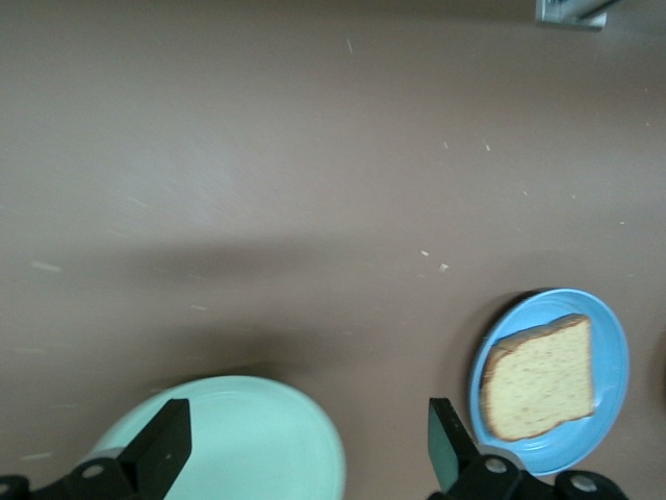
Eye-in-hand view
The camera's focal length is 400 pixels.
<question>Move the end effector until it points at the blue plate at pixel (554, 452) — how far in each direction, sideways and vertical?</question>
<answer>Right by 25 centimeters and down by 18 centimeters.</answer>
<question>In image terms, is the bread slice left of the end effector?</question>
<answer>No.</answer>
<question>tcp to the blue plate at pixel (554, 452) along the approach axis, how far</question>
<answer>Approx. 25 centimeters.</answer>
